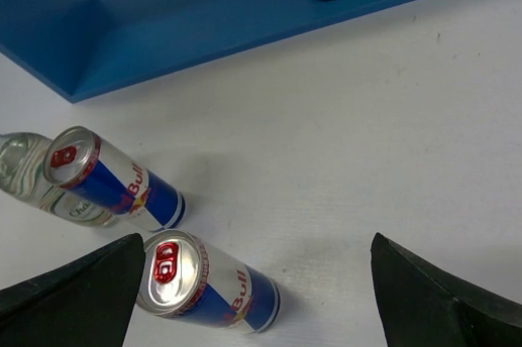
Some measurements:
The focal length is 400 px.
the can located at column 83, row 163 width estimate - 4.7 centimetres
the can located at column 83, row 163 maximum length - 13.6 centimetres
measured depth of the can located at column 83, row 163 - 29.9 centimetres
